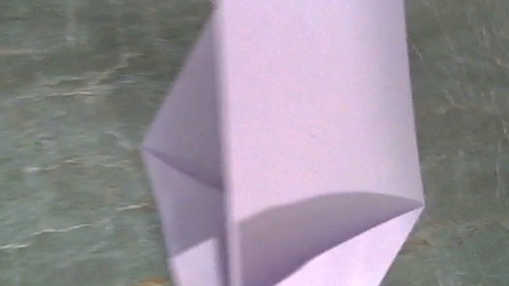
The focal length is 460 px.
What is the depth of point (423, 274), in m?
0.192
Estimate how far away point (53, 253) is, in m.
0.182
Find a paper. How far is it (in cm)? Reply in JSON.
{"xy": [282, 156], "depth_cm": 16.0}
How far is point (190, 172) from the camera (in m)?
0.192
